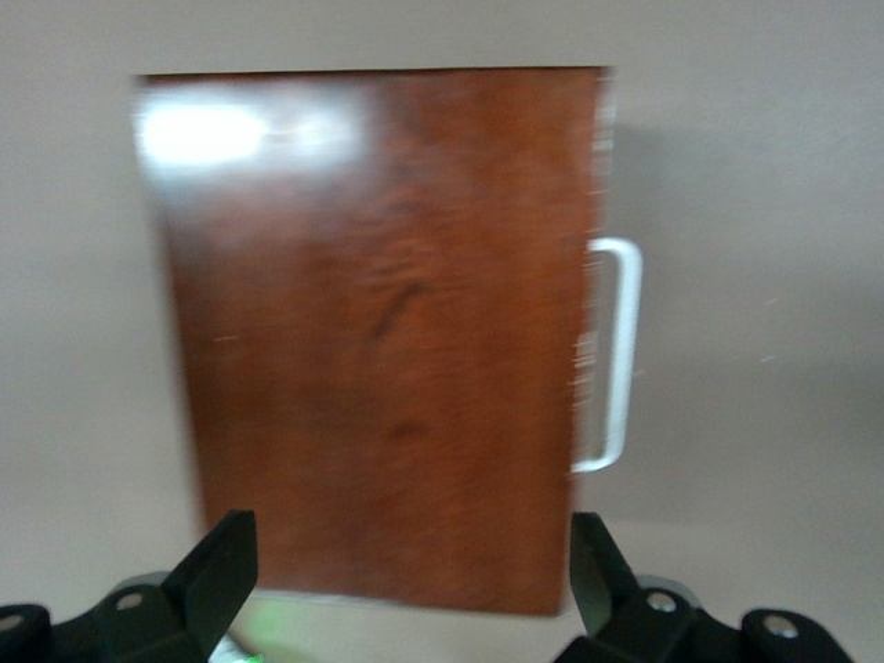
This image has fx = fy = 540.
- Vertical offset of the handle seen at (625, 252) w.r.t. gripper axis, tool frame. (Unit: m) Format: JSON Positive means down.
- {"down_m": -0.112}
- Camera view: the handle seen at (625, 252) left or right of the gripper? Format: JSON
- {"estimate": "right"}
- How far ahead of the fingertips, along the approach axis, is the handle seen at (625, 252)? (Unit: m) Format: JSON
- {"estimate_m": 0.345}
